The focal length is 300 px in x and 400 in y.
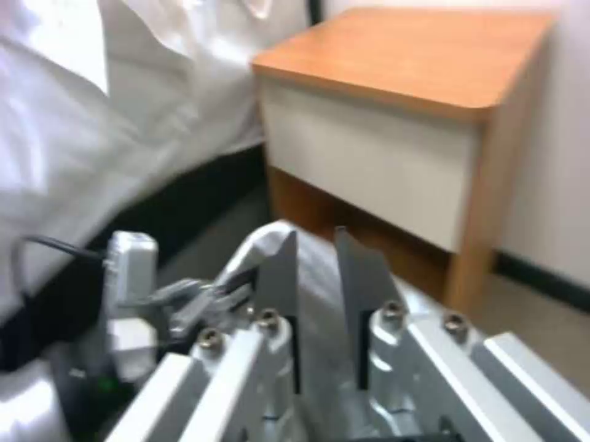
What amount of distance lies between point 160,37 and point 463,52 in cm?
41.9

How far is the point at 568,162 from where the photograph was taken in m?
0.566

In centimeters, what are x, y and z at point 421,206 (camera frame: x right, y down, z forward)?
(17.6, -1.6, 42.1)

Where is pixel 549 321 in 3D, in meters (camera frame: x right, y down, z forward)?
(0.561, 0.166, 0.658)

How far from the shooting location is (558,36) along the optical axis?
1.668ft

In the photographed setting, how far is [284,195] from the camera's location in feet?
2.293

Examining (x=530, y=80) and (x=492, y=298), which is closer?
(x=530, y=80)

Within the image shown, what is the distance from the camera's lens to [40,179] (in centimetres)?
37.3

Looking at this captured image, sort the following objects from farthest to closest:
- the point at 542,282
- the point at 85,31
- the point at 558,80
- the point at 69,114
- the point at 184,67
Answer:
the point at 542,282, the point at 558,80, the point at 184,67, the point at 69,114, the point at 85,31

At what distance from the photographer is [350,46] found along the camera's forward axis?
528 millimetres

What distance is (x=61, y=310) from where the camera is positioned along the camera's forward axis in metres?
0.459

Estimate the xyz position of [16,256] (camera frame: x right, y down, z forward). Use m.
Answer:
(-0.362, 0.034, 0.382)

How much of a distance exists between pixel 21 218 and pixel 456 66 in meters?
0.582

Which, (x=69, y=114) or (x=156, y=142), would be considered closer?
(x=69, y=114)

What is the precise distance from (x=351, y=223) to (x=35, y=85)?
668 millimetres

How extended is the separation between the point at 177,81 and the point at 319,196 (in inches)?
17.20

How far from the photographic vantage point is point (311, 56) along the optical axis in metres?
0.515

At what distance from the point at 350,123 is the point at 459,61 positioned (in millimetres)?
160

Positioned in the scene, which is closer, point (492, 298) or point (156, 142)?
point (156, 142)

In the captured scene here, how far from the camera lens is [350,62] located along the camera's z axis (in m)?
0.469

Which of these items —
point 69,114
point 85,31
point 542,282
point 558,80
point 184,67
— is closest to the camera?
point 85,31

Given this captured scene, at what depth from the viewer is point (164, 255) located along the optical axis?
59.8 centimetres

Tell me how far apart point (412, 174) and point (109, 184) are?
43.6 cm
